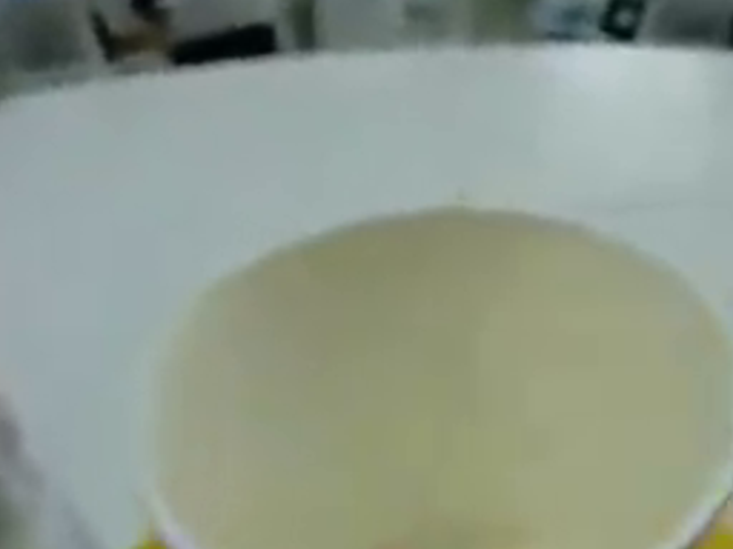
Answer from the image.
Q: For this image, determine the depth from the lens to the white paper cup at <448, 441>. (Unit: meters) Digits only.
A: 0.108
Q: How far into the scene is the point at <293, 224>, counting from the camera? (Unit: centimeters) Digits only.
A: 34.2
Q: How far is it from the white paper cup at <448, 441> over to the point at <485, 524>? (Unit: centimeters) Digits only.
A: 2.3
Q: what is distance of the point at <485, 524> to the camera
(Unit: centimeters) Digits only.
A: 11.5
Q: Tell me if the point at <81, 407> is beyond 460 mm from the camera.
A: no
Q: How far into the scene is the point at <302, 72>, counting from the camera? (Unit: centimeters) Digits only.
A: 72.5
